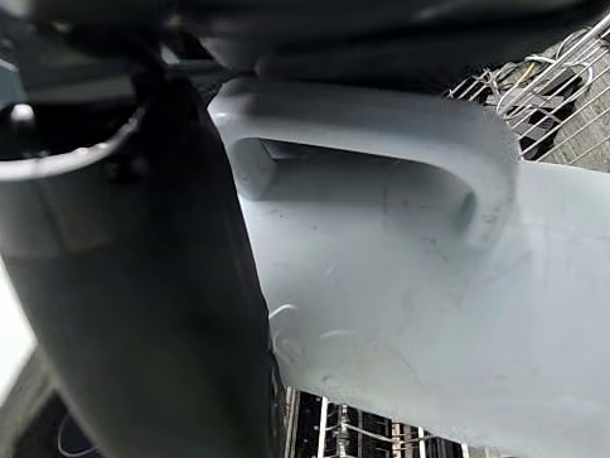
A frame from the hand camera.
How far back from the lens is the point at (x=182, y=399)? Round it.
Approximately 6cm.

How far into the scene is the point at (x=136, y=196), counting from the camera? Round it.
Approximately 5cm.

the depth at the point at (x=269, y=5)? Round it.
Approximately 4cm.

